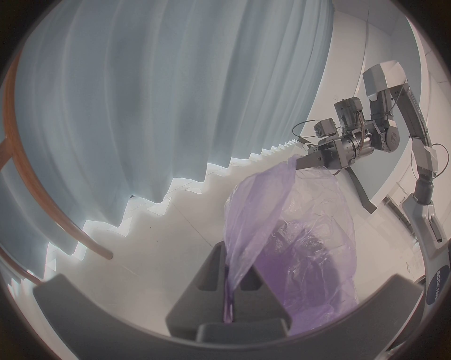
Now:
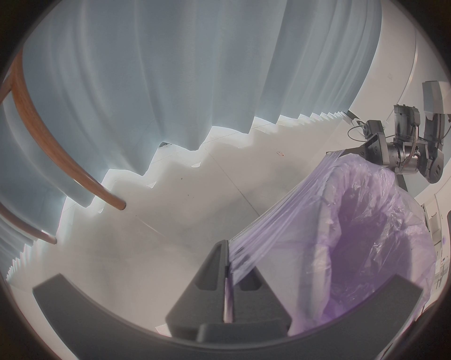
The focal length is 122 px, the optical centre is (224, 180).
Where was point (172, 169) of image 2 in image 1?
[141, 219]
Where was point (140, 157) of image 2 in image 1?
[115, 212]
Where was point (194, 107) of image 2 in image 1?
[156, 171]
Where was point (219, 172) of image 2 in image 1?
[181, 219]
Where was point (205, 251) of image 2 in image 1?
[177, 285]
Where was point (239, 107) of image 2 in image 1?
[194, 161]
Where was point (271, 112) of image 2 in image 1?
[223, 159]
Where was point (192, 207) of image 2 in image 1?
[162, 250]
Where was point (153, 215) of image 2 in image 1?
[130, 260]
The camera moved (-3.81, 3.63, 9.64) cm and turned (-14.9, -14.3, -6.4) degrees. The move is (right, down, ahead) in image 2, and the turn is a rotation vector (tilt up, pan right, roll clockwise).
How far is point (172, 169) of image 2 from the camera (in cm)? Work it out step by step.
In image 1: (141, 219)
Lens distortion: too large to triangulate
Depth ≈ 35.8 cm
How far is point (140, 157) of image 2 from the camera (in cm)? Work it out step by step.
In image 1: (115, 212)
Lens distortion: too large to triangulate
Depth ≈ 27.3 cm
